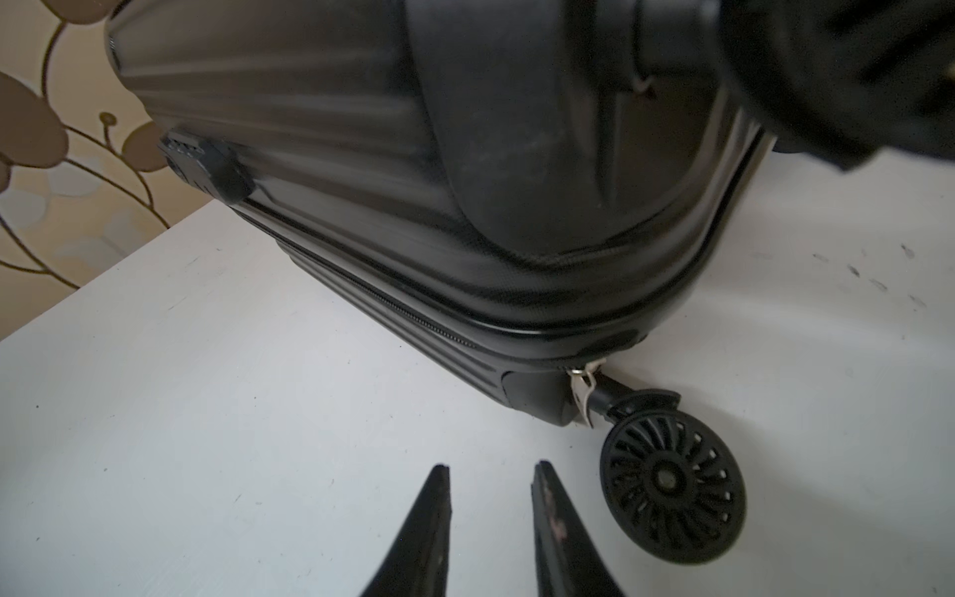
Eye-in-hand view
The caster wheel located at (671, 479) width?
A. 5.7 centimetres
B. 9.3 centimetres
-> A.
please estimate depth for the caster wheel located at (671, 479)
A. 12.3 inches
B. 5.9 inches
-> B.
